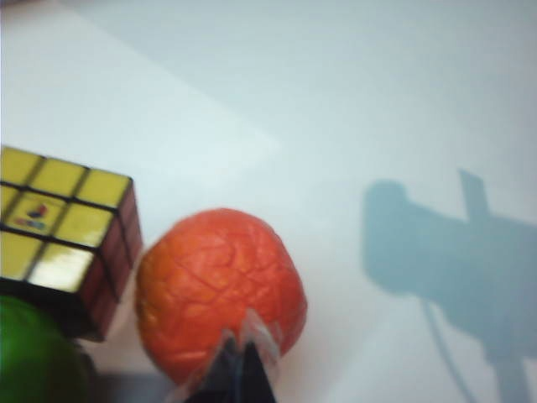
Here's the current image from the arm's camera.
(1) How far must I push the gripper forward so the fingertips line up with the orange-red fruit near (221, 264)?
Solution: 4.5 cm
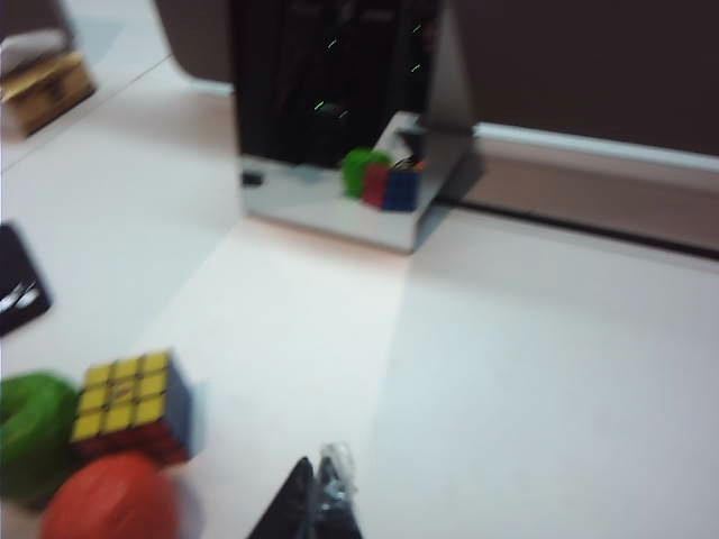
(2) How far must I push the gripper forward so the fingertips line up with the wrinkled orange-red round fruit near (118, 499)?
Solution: 10.7 cm
